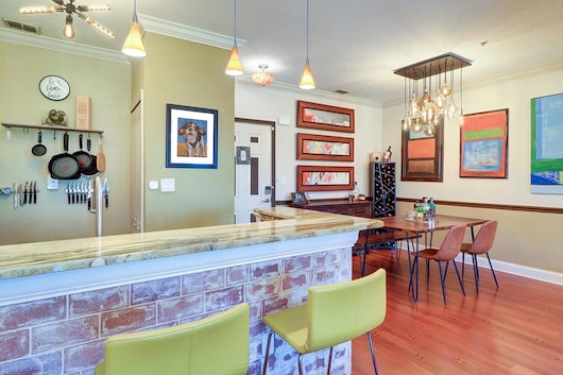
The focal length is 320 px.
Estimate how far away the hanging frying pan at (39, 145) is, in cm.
332.2
